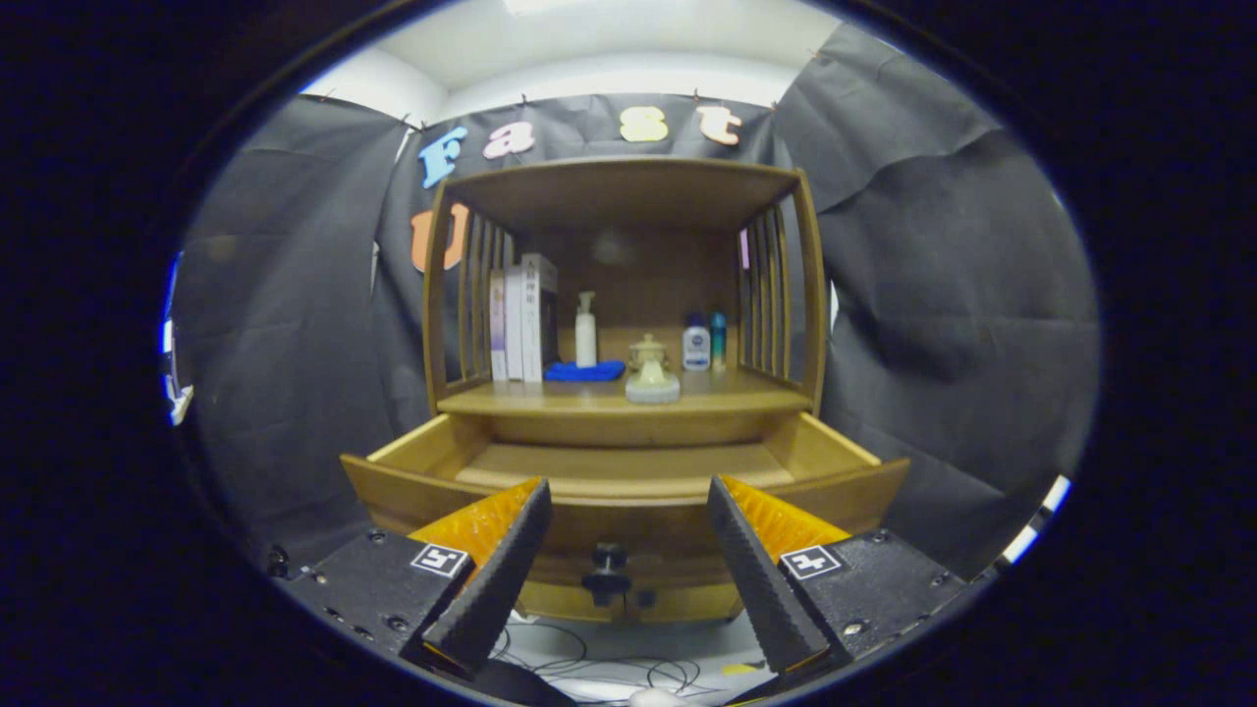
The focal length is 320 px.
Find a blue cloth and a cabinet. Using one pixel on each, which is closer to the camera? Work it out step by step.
Blue cloth: pixel (594, 373), depth ≈ 58.7 cm
Cabinet: pixel (628, 196), depth ≈ 48.7 cm
Comparison: 48.7 < 58.7
Closer: cabinet
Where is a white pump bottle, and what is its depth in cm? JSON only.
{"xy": [585, 332], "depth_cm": 67.6}
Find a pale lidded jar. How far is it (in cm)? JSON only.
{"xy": [647, 352], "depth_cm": 64.7}
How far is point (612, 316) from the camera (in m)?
0.718
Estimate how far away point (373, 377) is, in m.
0.924
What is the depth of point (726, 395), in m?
0.454
